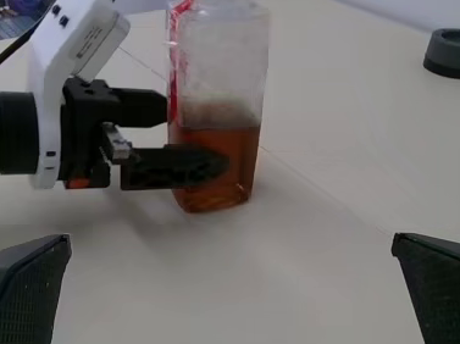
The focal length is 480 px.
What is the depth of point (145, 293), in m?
0.271
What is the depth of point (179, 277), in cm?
28.1
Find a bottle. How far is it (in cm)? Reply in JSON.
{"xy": [215, 95], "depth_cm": 27.9}
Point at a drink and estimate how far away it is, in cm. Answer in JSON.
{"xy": [238, 161], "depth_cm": 31.1}
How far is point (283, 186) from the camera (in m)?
0.355
